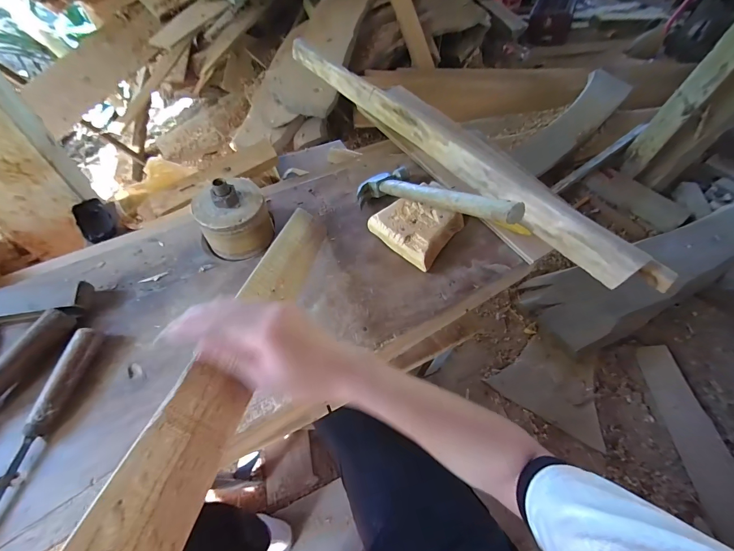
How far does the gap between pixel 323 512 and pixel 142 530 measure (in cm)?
87.9

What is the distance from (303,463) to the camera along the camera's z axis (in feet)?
3.219

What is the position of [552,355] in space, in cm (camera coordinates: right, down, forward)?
(66.0, 28.5, 114.2)

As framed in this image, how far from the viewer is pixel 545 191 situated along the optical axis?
1.719ft

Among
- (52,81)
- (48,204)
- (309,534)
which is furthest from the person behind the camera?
(52,81)

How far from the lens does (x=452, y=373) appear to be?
116.3 centimetres

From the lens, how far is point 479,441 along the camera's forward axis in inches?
14.19

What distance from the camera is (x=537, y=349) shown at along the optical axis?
114.4 centimetres

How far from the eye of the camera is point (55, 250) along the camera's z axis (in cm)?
70.7

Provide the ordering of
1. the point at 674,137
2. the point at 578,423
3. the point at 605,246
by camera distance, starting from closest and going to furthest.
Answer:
the point at 605,246 → the point at 578,423 → the point at 674,137

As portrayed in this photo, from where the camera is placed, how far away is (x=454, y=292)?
0.478 meters

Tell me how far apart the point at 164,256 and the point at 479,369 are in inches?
41.17

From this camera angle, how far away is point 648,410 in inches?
41.88

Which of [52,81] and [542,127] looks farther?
[542,127]

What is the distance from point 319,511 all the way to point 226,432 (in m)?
0.846

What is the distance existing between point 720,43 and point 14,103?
7.563ft

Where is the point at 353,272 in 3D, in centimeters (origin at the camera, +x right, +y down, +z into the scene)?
(-2.1, -0.5, 49.2)

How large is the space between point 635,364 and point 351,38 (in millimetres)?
2003

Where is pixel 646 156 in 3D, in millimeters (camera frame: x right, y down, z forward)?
(1426, -605, 1638)

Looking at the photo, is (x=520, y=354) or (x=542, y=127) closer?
(x=520, y=354)

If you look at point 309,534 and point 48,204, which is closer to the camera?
point 48,204

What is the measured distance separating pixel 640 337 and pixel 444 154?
1.134 meters

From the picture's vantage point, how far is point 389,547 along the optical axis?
0.479 metres
